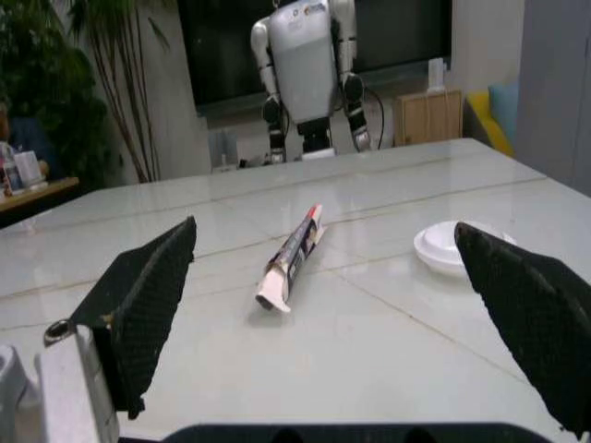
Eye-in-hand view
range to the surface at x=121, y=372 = 72 millimeters
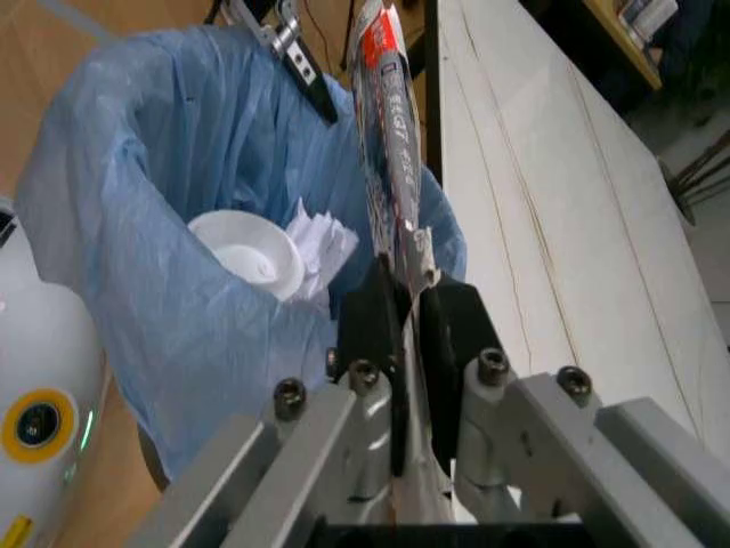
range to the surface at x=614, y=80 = 1734 millimeters
